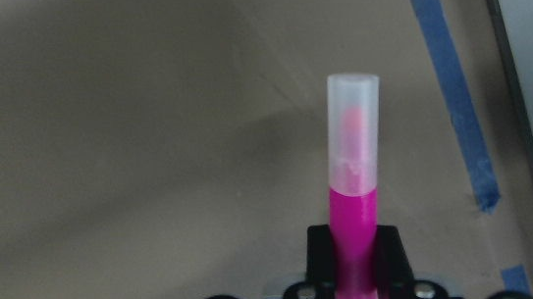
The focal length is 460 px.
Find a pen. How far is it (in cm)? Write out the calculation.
Location: (351, 93)
Edge pixels: (330, 199), (376, 199)
Size in pixels = 376 - 330 = 46 px
Real size ≈ 1.5 cm
Distance from the camera = focal length · real size / size in pixels = 460 · 1.5 / 46 = 15.0 cm
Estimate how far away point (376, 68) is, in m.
0.168
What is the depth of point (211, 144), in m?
0.172
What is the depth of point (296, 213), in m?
0.183
